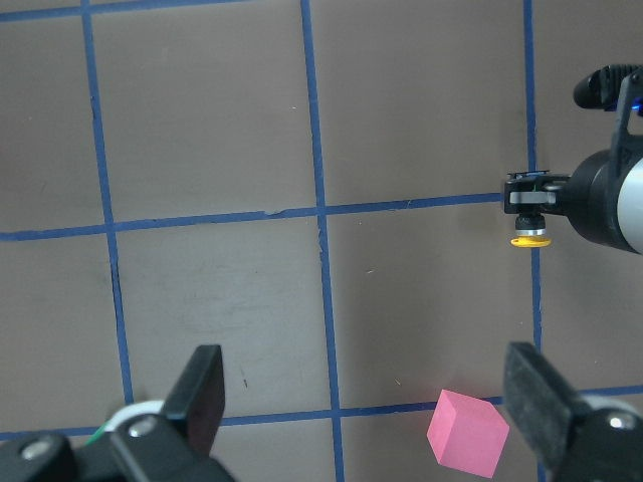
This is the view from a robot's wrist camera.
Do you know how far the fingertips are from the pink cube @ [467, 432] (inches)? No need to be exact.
It measures 15in.

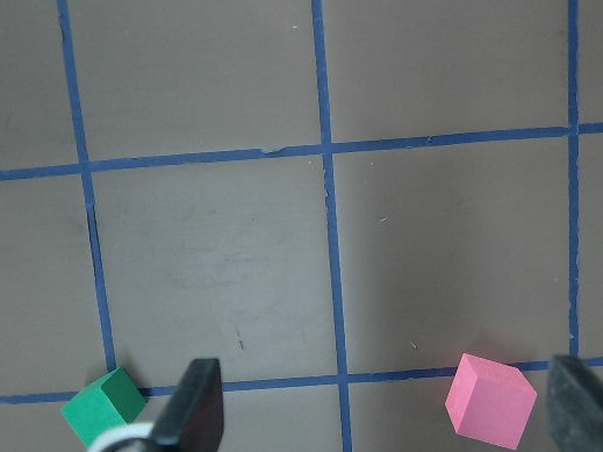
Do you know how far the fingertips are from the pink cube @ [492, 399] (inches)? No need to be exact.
It measures 15in.

